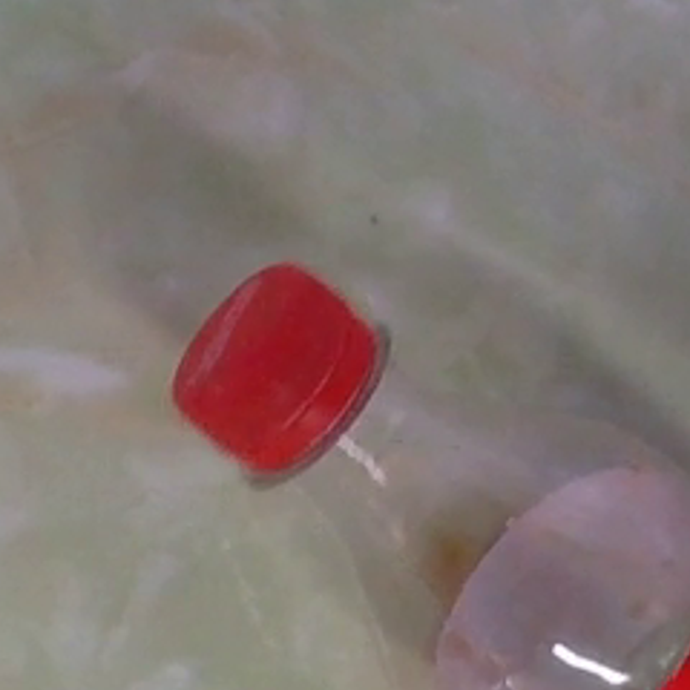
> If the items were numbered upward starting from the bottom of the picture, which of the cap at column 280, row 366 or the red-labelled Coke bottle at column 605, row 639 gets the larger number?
The cap
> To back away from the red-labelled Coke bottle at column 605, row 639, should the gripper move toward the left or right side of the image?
Left
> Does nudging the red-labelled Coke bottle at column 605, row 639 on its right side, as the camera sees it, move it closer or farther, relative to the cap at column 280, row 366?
Closer
